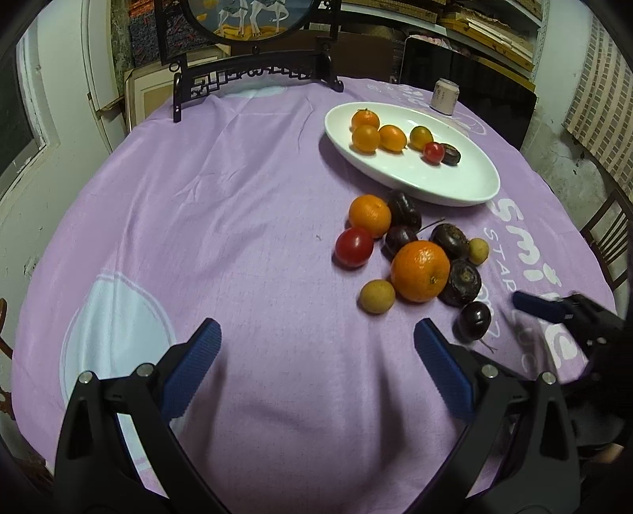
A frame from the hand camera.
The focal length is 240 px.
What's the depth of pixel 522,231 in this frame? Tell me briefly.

From the lens, pixel 522,231 is about 0.241 metres away.

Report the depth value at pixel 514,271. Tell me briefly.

Pixel 514,271 lies at roughly 0.201 metres from the camera.

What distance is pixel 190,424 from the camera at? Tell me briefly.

From where the picture was taken, pixel 190,424 is about 0.107 metres away.

